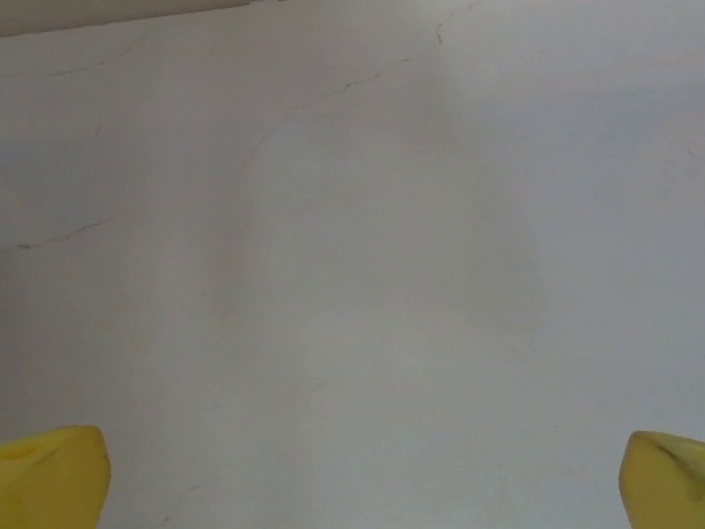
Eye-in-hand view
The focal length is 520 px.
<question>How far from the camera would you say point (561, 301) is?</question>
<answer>7.6 in</answer>
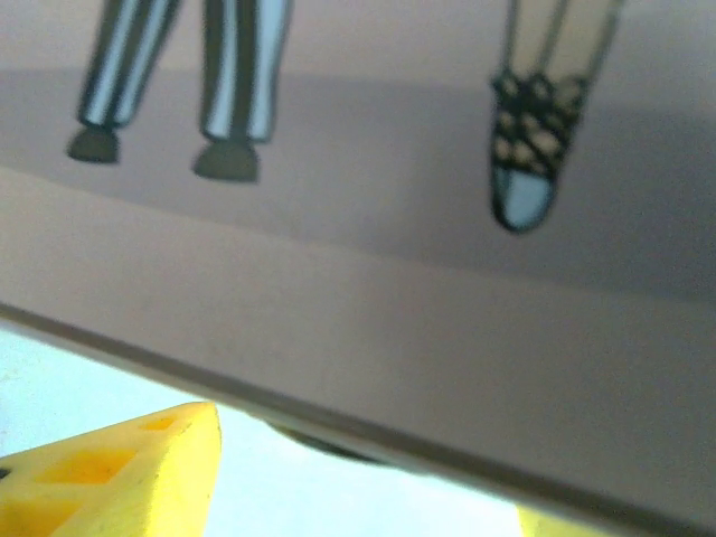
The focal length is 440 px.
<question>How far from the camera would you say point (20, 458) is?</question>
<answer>2.7 in</answer>
